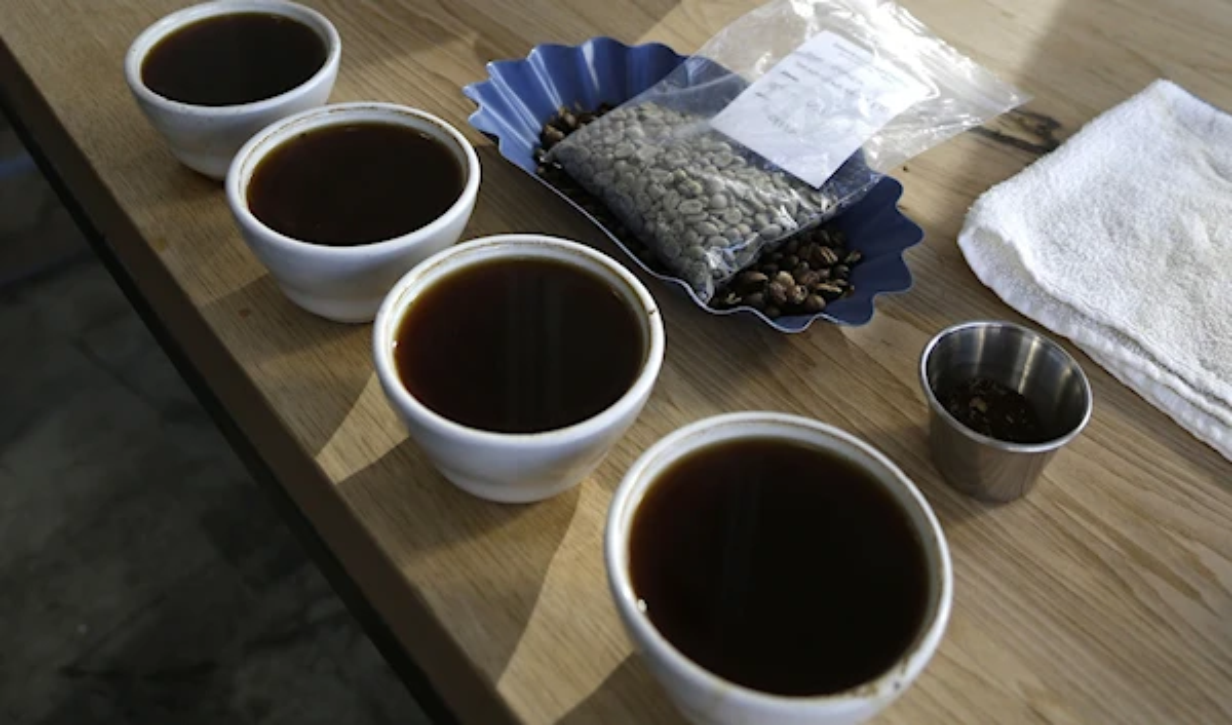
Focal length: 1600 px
[request] How much distance separates the camera from the stainless steel cup @ 1013,372?
A. 29.8 cm
B. 53.5 cm
[reply] B. 53.5 cm
[request] Tell me if the blue scalloped dish @ 623,83 is beyond 50 cm from the camera.
A. No
B. Yes
[reply] B. Yes
[request] need distance the rim of white cup @ 711,678 to the stainless steel cup @ 1013,372
A. 18.3 cm
B. 11.7 cm
C. 28.5 cm
[reply] A. 18.3 cm
